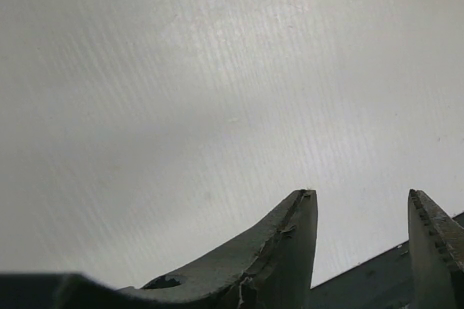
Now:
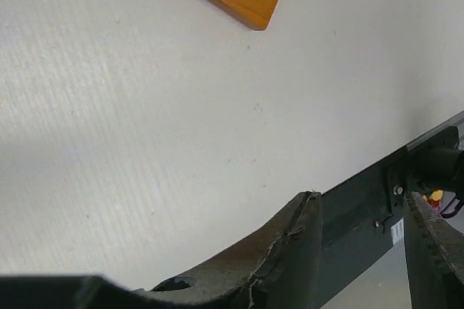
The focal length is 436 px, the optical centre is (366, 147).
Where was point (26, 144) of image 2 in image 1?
[266, 120]
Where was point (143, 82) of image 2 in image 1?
[365, 58]
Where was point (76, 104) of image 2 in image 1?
[306, 82]
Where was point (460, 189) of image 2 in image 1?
out of view
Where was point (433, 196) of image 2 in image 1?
out of view
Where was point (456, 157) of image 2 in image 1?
out of view
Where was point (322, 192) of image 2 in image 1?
out of view
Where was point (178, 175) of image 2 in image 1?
[390, 152]
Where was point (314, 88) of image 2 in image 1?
out of view
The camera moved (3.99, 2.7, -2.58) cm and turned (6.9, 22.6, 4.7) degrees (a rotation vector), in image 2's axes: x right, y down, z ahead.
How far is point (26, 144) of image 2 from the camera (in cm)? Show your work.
Same point in image 1: (266, 120)
Lens distortion: too large to triangulate
Estimated depth ≈ 27.4 cm
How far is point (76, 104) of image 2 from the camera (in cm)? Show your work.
Same point in image 1: (306, 82)
Lens distortion: small
Corrected for the turn = (306, 82) rotated by (-6.9, -22.6, -4.7) degrees = (108, 144)
Shift in y = 144 − 104 = 40 px
Pixels from centre = 144 − 147 = -3 px
Depth = (focal length × move down − pixels from centre × move ahead) ÷ shift = (436 × 2.7 − (-3) × (-2.58)) ÷ 40 = (1177.2 − 7.74) ÷ 40 = 1169.46 ÷ 40 = 29.2 cm
